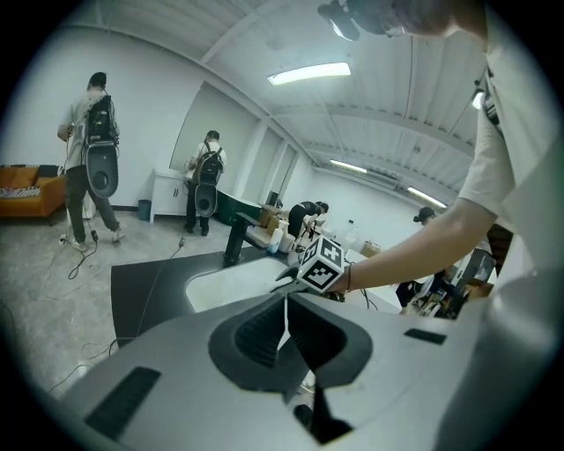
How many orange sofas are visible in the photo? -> One orange sofa.
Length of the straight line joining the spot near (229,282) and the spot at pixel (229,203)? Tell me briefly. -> Close to 2.51 metres.
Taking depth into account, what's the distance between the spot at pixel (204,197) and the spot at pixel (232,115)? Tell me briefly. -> I'd say 2.12 metres.
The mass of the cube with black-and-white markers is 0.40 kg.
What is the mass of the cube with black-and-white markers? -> The mass of the cube with black-and-white markers is 0.40 kg.
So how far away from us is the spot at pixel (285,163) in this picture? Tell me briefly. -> The depth is 4.36 metres.
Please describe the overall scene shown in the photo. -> The photo shows a bright indoor workspace with white walls, a corrugated ceiling and long ceiling lights. Several people are working around the room, including two standing on the left who wear black backpacks. A dark gripper and a cube bearing black-and-white markers appear in the foreground.
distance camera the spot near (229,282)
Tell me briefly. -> Roughly 0.40 metres.
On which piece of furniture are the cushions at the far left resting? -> On the orange sofa.
